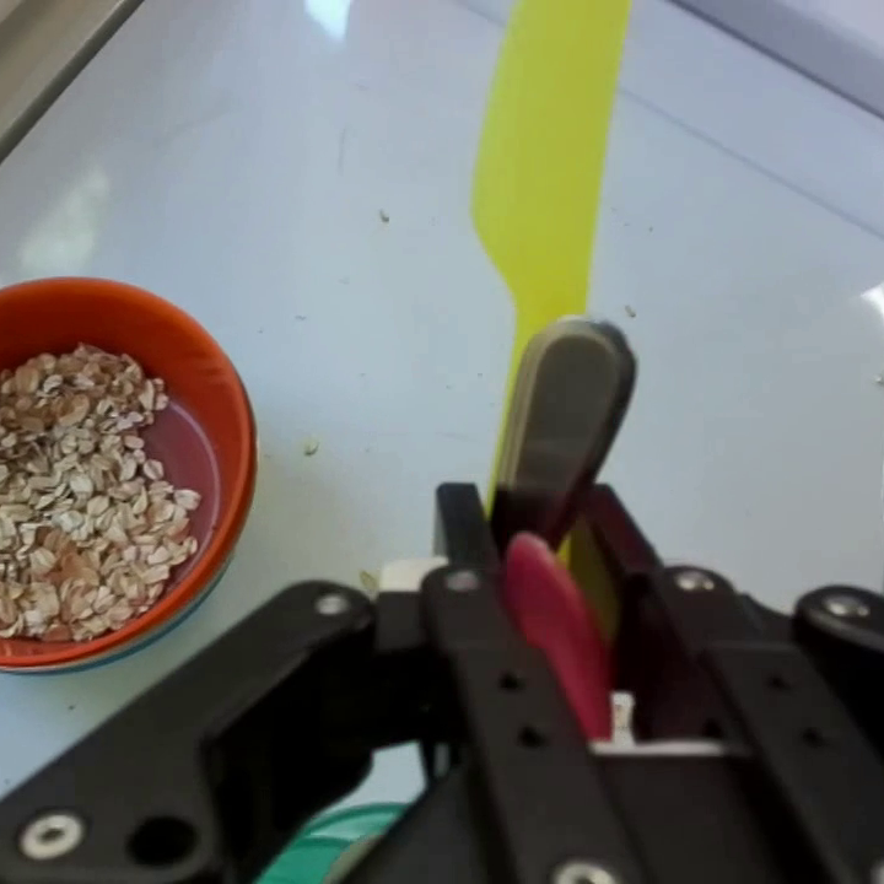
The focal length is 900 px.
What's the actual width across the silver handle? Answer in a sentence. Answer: Side to side, the width of the silver handle is about 0.018m.
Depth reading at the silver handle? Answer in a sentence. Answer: From the viewpoint of this photo, the silver handle is 0.149m away.
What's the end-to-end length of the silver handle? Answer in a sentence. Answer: In real life, the silver handle is about 0.038m long.
